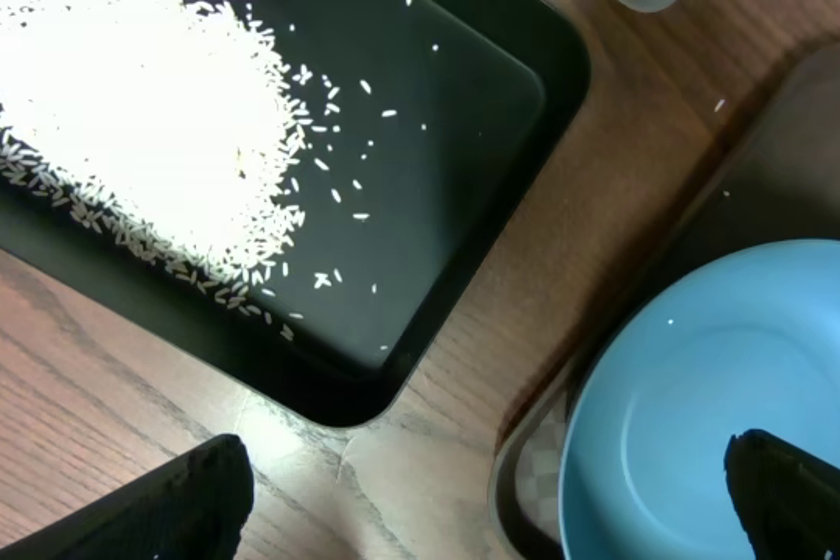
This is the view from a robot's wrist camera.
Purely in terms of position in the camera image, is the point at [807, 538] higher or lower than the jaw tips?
lower
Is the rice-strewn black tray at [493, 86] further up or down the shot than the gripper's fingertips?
up
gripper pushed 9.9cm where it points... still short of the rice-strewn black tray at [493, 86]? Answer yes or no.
yes
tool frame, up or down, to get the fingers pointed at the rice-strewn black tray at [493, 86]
up
